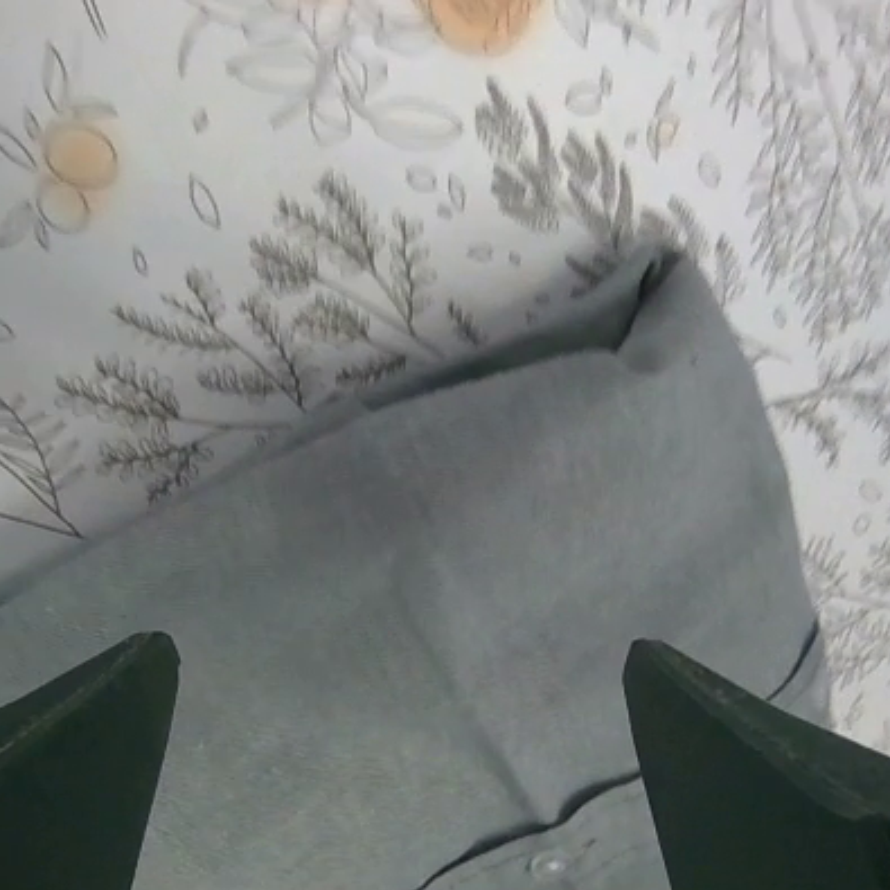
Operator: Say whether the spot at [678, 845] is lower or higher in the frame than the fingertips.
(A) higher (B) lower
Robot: B
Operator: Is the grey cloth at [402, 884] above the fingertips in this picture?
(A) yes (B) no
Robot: B
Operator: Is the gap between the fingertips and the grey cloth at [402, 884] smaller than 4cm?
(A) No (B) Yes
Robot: A
